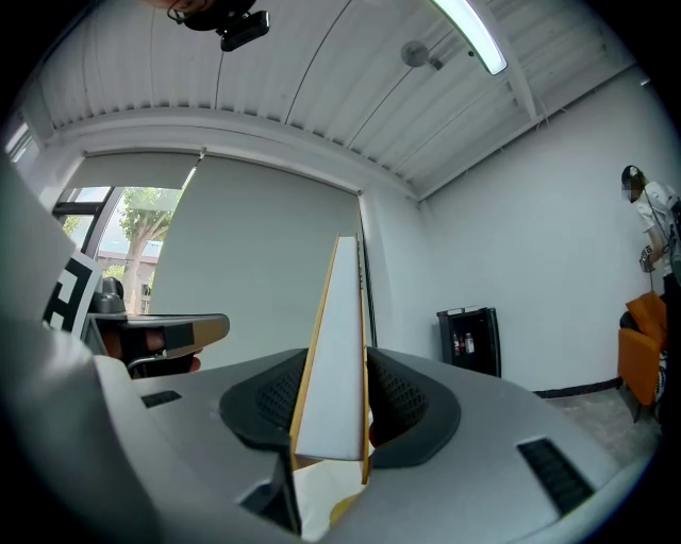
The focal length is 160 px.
Which of the surface at (277, 306) and the surface at (208, 336) is the camera farther from?
The surface at (277, 306).
Please identify which of the surface at (387, 320) and the surface at (253, 325) is nearest the camera.
The surface at (253, 325).
Which is the far one, the surface at (407, 197) or the surface at (304, 126)?
The surface at (407, 197).
How far is the surface at (450, 334) from where the picture was taken? Round it.
~1.2 metres.
Tell me how far it is between the surface at (450, 334) and the surface at (304, 126). Round it.
~2.5 metres.
Calculate the distance from the surface at (277, 306) to the surface at (208, 336). Round it.
~1.1 metres.
